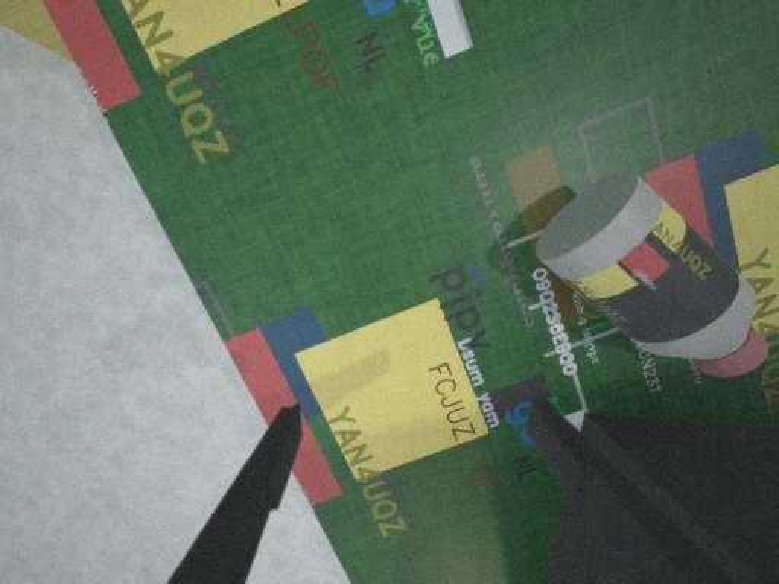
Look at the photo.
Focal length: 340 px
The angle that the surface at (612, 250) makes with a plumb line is 67 deg.
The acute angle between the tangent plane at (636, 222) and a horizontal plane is 7 deg.
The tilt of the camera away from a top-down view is 11 deg.
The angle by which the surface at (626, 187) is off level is 89 deg.
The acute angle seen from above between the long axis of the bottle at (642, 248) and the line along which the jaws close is 39 deg.
